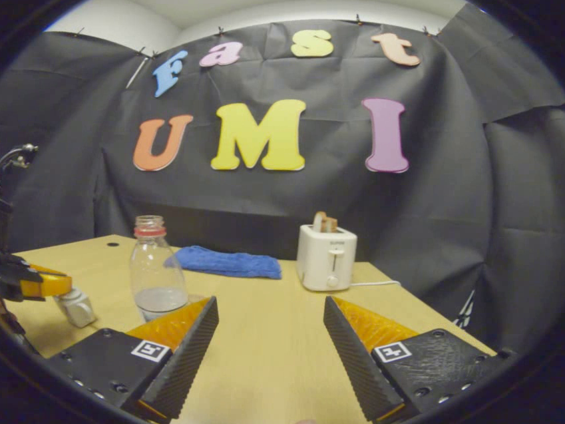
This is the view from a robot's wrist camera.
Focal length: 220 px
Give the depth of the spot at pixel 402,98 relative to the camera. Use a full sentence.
Along the camera's viewing axis, the spot at pixel 402,98 is 632 millimeters out.
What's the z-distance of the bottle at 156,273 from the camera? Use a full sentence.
The distance from the camera to the bottle at 156,273 comes out to 180 millimeters.
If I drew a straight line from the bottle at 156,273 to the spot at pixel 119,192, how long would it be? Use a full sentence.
The Euclidean distance from the bottle at 156,273 to the spot at pixel 119,192 measures 887 millimeters.
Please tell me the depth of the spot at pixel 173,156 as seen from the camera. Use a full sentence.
The range from the camera to the spot at pixel 173,156 is 785 millimeters.
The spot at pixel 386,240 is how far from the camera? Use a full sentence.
Looking through the camera, the spot at pixel 386,240 is about 681 millimeters away.
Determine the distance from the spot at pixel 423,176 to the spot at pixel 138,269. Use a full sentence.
The direct distance between the spot at pixel 423,176 and the spot at pixel 138,269 works out to 806 millimeters.
